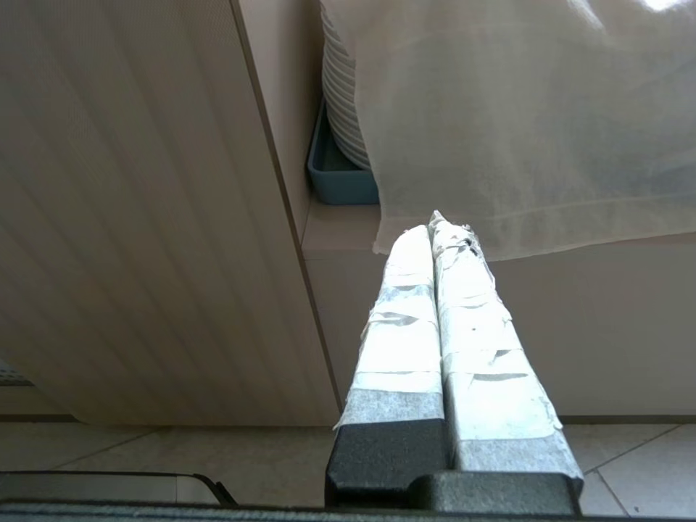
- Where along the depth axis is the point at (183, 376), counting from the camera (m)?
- about 0.618m
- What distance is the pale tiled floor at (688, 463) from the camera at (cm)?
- about 63.3cm
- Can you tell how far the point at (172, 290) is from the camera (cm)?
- about 48.5cm
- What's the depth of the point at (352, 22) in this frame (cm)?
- about 37.2cm
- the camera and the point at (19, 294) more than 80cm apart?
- no
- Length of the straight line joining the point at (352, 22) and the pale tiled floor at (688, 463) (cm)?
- about 74.6cm
